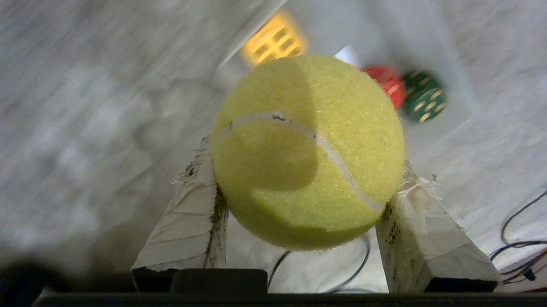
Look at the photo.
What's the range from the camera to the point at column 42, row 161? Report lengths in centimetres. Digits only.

33.0

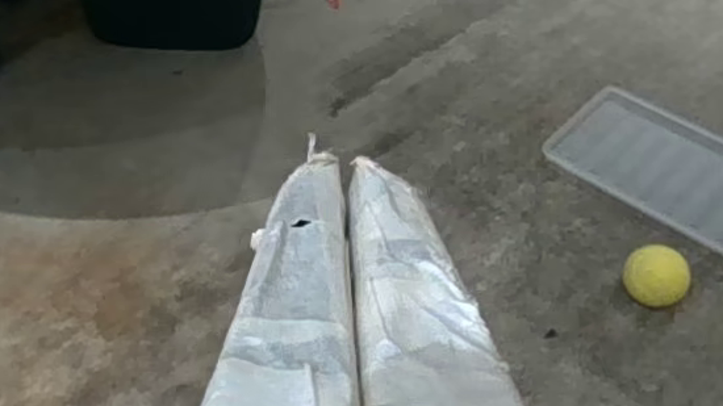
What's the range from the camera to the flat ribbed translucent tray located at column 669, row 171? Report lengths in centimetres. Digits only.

111.7

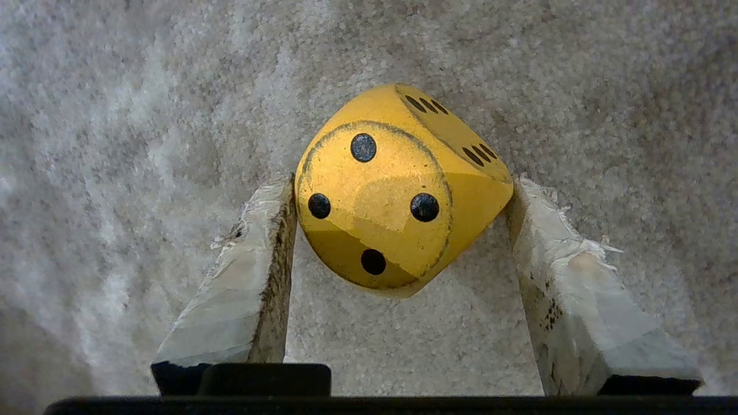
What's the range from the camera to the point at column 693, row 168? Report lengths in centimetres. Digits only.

11.1

